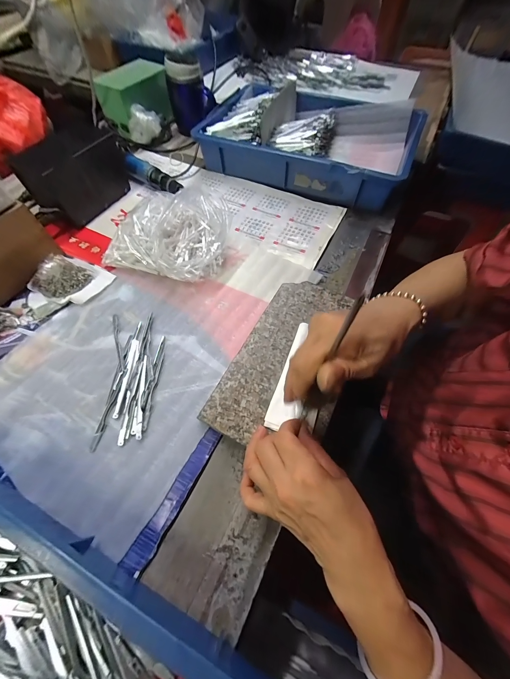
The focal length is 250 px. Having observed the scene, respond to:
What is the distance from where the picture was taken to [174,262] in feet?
1.32

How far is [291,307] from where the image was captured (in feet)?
1.17

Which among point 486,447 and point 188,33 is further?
point 188,33

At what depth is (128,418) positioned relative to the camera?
0.31 meters

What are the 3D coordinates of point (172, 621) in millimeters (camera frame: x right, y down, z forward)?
(-62, 214, 191)

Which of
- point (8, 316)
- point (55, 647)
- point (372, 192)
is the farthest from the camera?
point (372, 192)

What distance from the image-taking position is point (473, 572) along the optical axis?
9.37 inches

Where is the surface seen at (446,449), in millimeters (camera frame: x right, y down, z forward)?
(208, 120, 274)

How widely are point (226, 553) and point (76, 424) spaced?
0.758 feet

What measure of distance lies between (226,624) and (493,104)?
134.3cm

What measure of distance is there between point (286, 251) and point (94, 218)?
392 millimetres

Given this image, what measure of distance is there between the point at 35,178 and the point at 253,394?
51.8 cm

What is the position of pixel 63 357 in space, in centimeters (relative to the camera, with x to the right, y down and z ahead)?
(-27.4, 2.6, 35.9)

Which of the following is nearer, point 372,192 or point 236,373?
point 236,373

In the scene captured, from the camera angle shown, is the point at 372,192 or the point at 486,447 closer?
the point at 486,447

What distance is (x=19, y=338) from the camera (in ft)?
1.24

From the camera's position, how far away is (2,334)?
38.0cm

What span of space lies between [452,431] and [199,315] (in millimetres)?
345

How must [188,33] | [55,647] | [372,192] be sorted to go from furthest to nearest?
[188,33] > [372,192] > [55,647]

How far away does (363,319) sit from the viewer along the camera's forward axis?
0.23m

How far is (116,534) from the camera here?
0.846 ft

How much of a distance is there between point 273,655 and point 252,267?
1.778ft

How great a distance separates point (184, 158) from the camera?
622 millimetres
